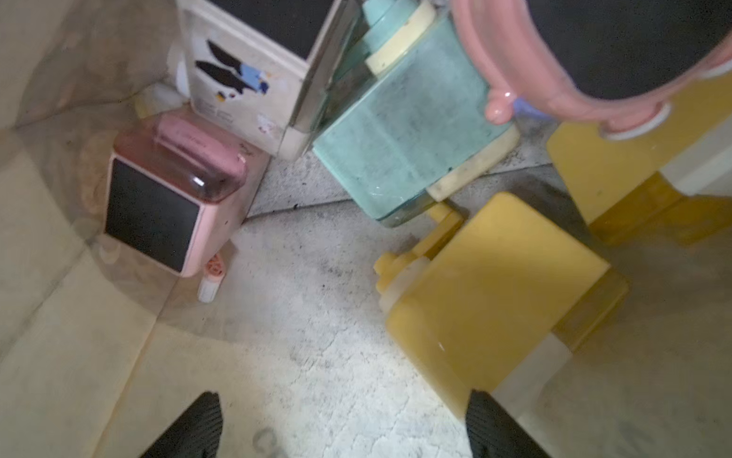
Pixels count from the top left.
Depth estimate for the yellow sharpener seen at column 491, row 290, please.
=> 5.4 in
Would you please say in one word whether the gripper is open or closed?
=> Open
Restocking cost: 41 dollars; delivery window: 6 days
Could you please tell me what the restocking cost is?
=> The restocking cost is 41 dollars.
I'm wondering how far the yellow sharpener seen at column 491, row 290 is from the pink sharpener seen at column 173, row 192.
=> 5.9 in
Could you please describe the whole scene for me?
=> Several colourful plastic objects, in yellow, pink, teal and white, lie on a pale, worn-looking surface. Some of them have dark panels, and the white one has a picture on its side. Two dark gripper fingertips show at the bottom edge.
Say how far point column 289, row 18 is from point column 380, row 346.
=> 6.2 in
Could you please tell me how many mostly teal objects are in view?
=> One teal object
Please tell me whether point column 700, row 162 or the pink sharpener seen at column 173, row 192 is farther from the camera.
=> the pink sharpener seen at column 173, row 192
